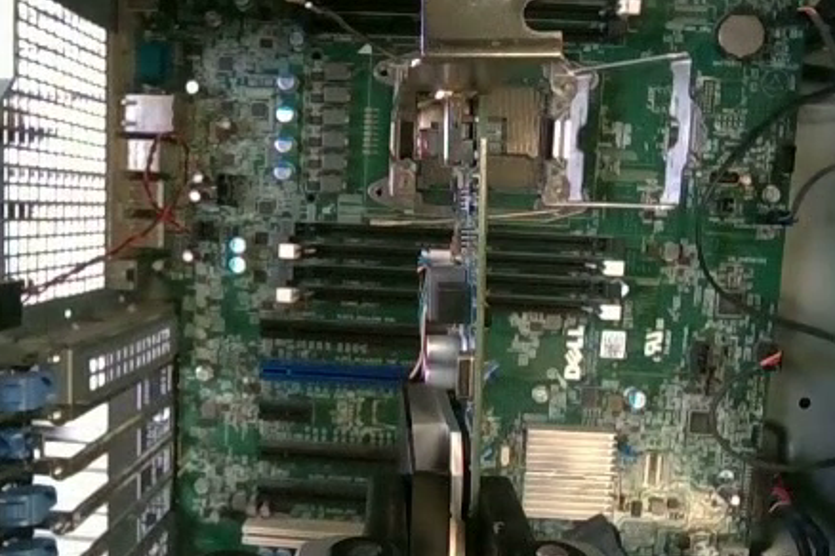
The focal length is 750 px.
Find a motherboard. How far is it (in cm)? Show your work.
Pixel: (370, 204)
Endpoints: (166, 243), (781, 260)
Apparent size = √((781 − 166)² + (260 − 243)²) = 615 px
True size ≈ 28.8 cm
Distance from the camera = focal length × true size / apparent size = 750 × 28.8 / 615 = 35.1 cm
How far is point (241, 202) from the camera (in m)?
0.36
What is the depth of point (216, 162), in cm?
35.8
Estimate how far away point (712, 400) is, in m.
0.35
